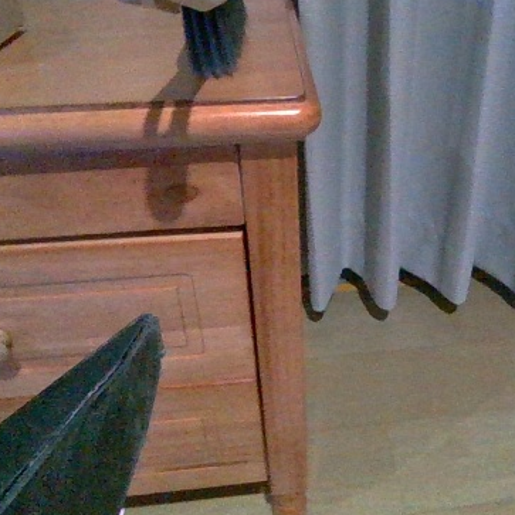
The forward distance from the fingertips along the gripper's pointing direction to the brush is thirty-five centimetres.
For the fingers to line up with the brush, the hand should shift ten centimetres to the left.
